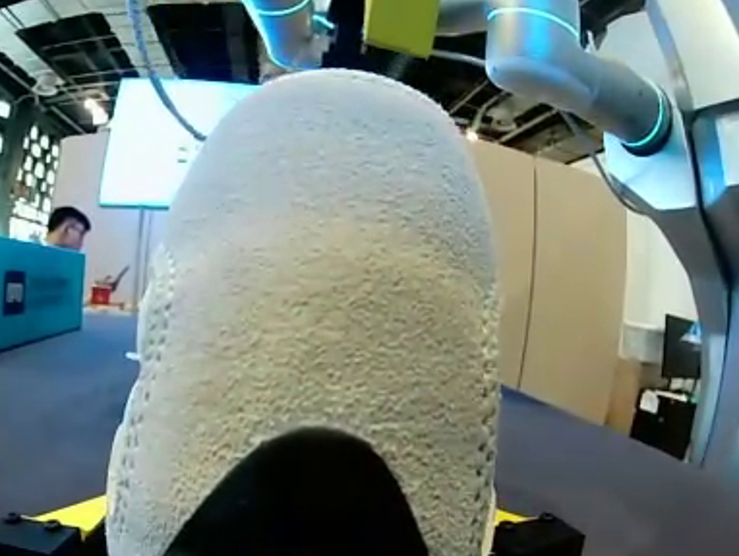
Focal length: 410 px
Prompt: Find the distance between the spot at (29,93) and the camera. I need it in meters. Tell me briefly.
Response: 4.05 m, roughly.

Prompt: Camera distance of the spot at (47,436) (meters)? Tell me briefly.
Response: Looks like 0.16 m.

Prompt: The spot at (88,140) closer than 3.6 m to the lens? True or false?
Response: true

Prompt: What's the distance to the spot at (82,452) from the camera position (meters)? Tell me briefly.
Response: Close to 0.16 m.

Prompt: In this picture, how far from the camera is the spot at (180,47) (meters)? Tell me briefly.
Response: About 4.01 m.

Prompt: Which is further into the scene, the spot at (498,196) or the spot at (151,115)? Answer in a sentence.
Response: The spot at (498,196) sits farther back.

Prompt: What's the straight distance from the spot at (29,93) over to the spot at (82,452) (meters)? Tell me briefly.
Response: About 6.75 m.

